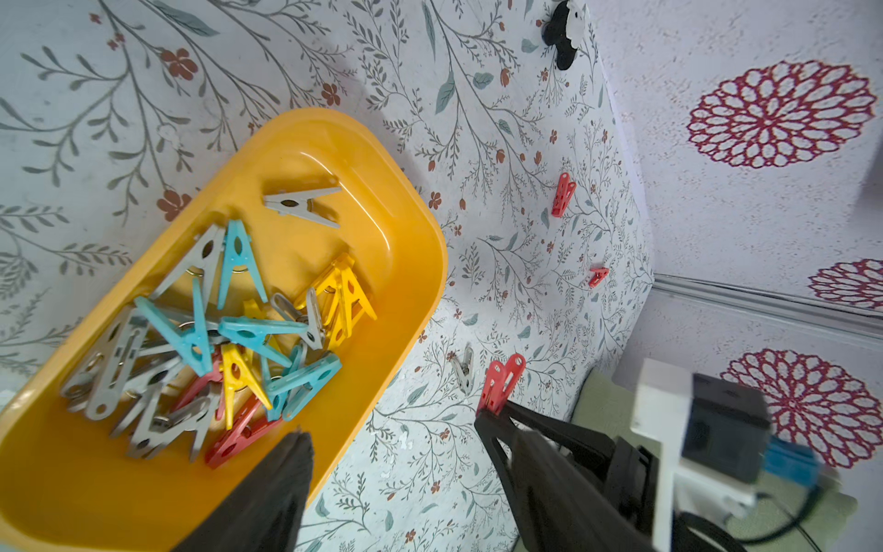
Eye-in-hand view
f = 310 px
Prompt: Can you tell me how I should move the hand, sideways, vertically and forward or back, to get to the grey clothespin at (x=289, y=204)? I need it in cm. A rough figure will do.
Response: left by 9, up by 3 and forward by 15

Prompt: How do I reposition the tool tip sideways and up or down so it's aimed at the teal-blue plastic clothespin at (x=237, y=242)? I need it in cm. A rough figure will do.
Response: left by 12 and up by 1

Prompt: Along the gripper's pointing direction, how far is the fingertip plane from the teal-blue plastic clothespin at (x=237, y=242)? I need it in cm. A rough figure will do. Number only.
Response: 13

Prompt: Say the depth of the red clothespin at (x=565, y=185). I need it in cm. A rough figure will do. Number only.
Response: 44

Prompt: Is the target, the red clothespin at (x=565, y=185), left or right of where the fingers are?
Response: right

